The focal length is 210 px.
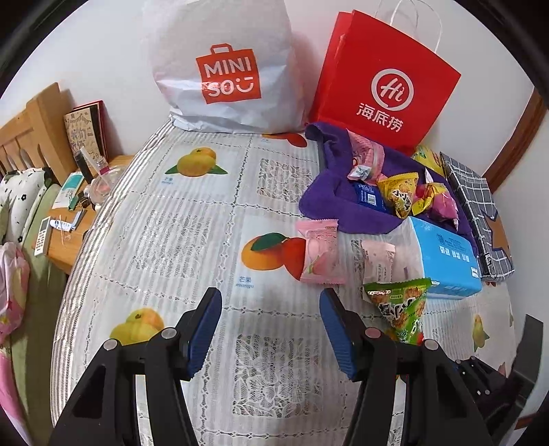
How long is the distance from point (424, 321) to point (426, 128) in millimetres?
354

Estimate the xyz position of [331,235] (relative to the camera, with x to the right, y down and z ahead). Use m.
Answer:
(0.066, -0.003, 0.221)

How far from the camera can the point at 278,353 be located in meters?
0.167

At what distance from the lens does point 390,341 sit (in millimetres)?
66

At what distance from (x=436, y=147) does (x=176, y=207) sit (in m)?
0.656

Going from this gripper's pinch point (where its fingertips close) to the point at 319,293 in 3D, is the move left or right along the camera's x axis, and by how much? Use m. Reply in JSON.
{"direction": "right", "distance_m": 0.049}

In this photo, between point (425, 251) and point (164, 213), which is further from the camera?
point (164, 213)

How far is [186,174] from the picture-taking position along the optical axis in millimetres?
261

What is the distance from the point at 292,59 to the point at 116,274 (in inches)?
14.12

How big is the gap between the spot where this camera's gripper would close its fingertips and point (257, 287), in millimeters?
70

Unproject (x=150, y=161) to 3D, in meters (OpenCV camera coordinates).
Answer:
(-0.182, -0.117, 0.265)

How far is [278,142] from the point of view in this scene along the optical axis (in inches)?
13.05

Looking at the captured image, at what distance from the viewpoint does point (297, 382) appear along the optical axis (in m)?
0.153

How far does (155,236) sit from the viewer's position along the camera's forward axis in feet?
0.676

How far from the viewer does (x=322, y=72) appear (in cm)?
31.3

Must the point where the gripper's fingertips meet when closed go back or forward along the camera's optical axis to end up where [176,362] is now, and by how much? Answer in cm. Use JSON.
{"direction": "back", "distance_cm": 6.9}

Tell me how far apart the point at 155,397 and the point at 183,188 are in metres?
0.245

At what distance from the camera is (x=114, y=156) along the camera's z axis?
0.513 meters

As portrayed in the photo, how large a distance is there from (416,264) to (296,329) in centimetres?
14.6

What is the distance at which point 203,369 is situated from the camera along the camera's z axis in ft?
0.482

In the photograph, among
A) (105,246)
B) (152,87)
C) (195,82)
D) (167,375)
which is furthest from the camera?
(152,87)

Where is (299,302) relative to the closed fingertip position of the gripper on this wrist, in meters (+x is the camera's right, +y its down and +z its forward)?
(0.028, 0.027, 0.067)

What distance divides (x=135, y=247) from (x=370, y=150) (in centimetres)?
33.2

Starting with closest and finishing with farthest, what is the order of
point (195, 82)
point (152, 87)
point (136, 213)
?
point (136, 213) < point (195, 82) < point (152, 87)

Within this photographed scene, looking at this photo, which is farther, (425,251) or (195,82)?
(195,82)

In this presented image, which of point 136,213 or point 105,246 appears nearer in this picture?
point 105,246

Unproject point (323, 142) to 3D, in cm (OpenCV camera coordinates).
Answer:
(8.4, -15.4, 30.6)
